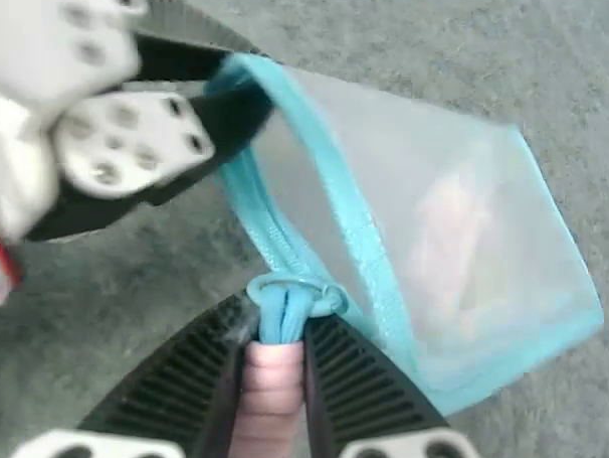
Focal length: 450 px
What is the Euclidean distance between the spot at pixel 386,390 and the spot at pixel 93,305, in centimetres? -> 19.5
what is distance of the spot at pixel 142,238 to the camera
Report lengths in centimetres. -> 24.9
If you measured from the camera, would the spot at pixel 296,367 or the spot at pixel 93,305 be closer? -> spot at pixel 296,367
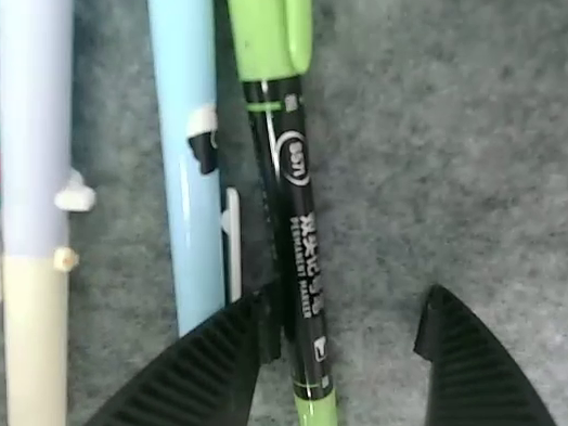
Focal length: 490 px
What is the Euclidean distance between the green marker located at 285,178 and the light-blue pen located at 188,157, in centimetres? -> 2.0
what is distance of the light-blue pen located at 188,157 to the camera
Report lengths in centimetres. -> 10.2
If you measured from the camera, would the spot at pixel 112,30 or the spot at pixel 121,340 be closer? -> spot at pixel 112,30
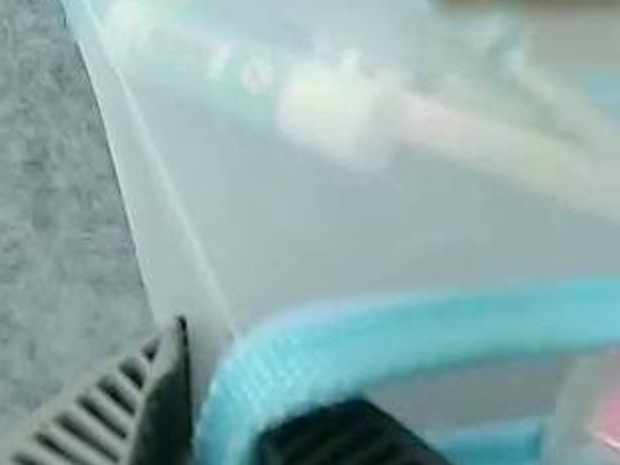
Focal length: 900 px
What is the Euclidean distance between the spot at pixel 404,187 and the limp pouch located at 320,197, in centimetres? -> 1.9
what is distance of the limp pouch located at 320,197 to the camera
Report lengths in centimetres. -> 19.6
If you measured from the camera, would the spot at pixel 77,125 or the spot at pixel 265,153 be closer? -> spot at pixel 265,153
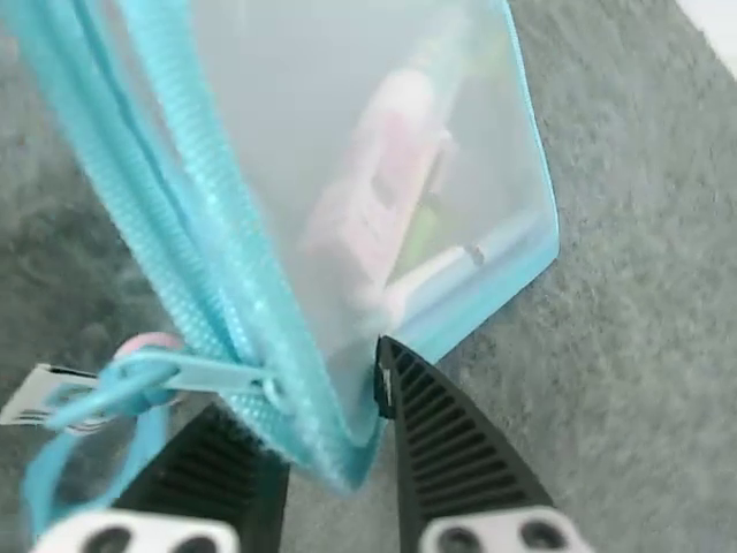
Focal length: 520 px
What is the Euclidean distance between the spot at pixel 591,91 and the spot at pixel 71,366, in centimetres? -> 28.3
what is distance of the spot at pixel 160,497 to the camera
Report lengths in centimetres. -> 8.0
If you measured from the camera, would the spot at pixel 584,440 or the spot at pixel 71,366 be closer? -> spot at pixel 71,366
